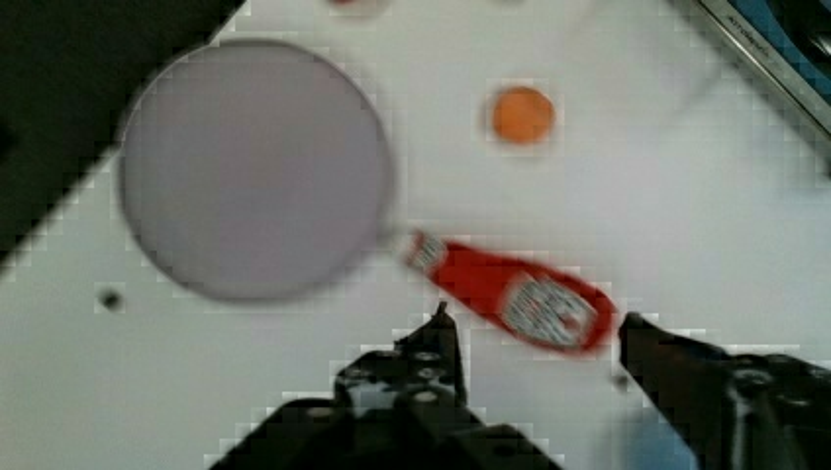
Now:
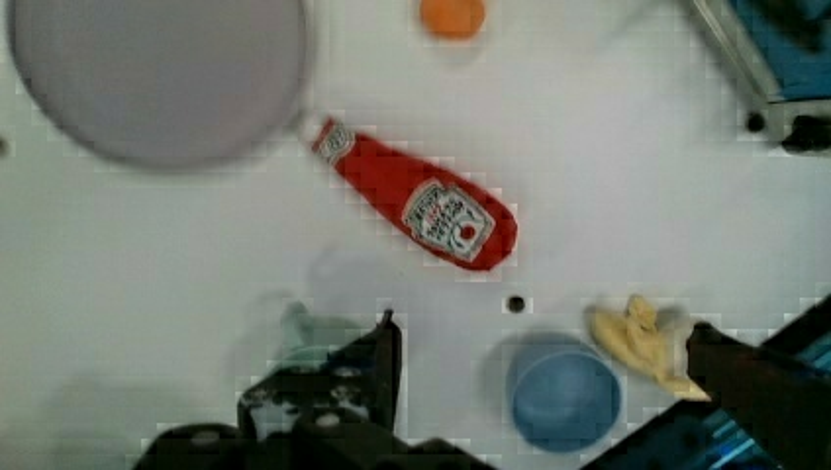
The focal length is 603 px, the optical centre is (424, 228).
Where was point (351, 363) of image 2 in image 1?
on the gripper
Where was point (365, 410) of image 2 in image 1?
on the gripper
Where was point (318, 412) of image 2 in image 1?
on the gripper
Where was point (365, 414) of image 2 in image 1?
on the gripper
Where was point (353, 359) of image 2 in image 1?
on the gripper
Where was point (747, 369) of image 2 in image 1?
on the gripper
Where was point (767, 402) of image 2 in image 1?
on the gripper
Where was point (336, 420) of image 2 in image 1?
on the gripper
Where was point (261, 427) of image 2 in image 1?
on the gripper
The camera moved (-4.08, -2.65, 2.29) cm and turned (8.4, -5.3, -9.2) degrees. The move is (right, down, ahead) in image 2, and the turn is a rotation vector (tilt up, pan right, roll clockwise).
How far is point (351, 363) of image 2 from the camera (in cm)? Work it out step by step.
Same point in image 1: it moves with the camera, so can't triangulate
Estimated depth ~ 12.9 cm
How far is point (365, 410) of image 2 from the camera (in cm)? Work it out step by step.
Same point in image 1: it moves with the camera, so can't triangulate
Estimated depth ~ 10.9 cm
